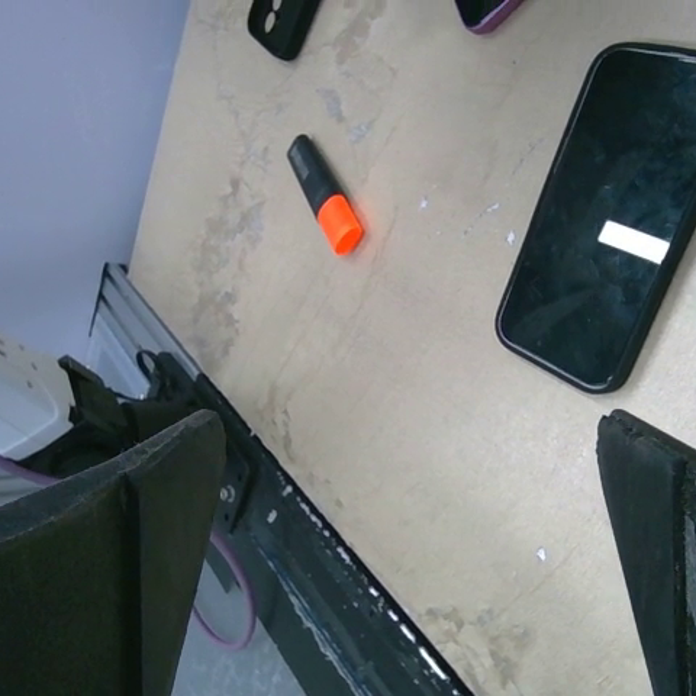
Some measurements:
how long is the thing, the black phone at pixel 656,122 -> 0.15 m
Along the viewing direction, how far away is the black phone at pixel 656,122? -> 0.27 m
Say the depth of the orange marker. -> 0.43 m
